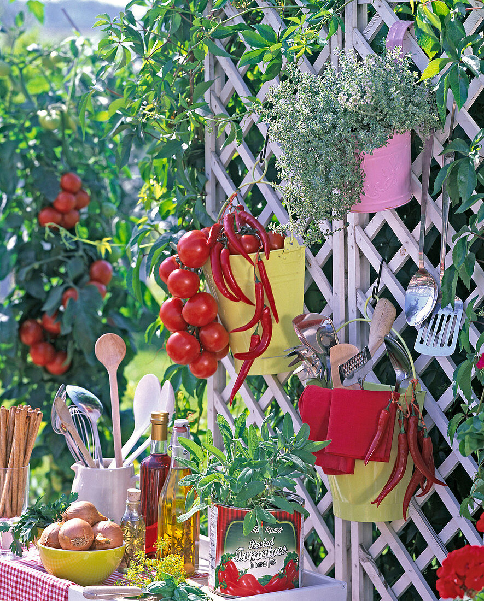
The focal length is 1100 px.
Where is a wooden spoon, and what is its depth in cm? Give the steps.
Pixel: (111, 362)
Edges: (109, 334), (120, 467)
Apparent size = sqrt((120 - 109)^2 + (467 - 334)^2) = 133 px
True size: about 23.4 cm
Distance = focal length * true size / apparent size = 1100 * 23.4 / 133 = 193.5 cm
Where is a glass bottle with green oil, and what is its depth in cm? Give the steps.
Pixel: (176, 507)
Edges: (175, 420), (187, 575)
Apparent size = sqrt((187 - 175)^2 + (575 - 420)^2) = 155 px
True size: about 24.6 cm
Distance = focal length * true size / apparent size = 1100 * 24.6 / 155 = 174.6 cm
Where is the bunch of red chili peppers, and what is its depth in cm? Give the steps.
Pixel: (232, 288)
Edges: (230, 403), (234, 194)
Apparent size = sqrt((234 - 230)^2 + (403 - 194)^2) = 209 px
True size: about 34.8 cm
Distance = focal length * true size / apparent size = 1100 * 34.8 / 209 = 183.2 cm
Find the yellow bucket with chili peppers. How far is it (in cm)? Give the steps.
Pixel: (373, 478)
Edges: (356, 520), (410, 383)
Apparent size = sqrt((410 - 356)^2 + (520 - 383)^2) = 147 px
True size: about 22.8 cm
Distance = focal length * true size / apparent size = 1100 * 22.8 / 147 = 170.6 cm
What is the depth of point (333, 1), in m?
1.776
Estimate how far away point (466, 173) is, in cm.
157.6
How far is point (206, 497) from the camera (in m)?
1.640
